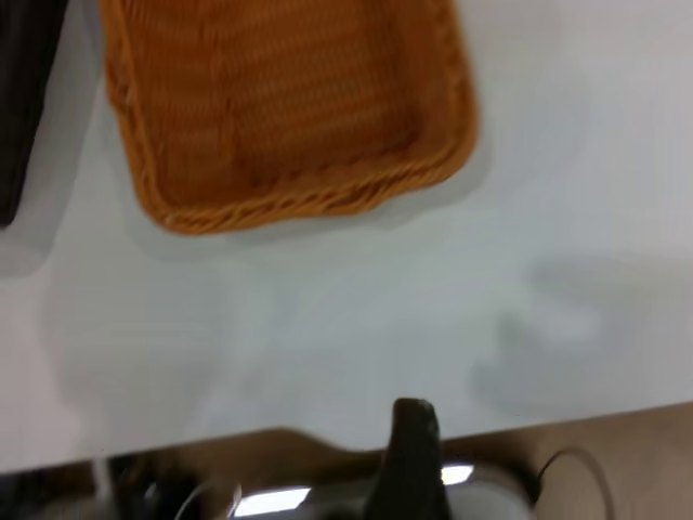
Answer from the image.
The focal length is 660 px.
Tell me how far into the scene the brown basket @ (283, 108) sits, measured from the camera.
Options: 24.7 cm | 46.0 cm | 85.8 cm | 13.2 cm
46.0 cm
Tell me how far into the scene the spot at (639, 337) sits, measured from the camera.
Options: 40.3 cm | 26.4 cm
40.3 cm
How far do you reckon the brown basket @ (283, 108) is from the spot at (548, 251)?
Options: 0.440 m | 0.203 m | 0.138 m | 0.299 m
0.203 m
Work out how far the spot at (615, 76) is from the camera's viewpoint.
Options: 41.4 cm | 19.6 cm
41.4 cm
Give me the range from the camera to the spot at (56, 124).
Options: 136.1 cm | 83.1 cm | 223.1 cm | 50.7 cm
50.7 cm
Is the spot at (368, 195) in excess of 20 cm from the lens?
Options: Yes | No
Yes
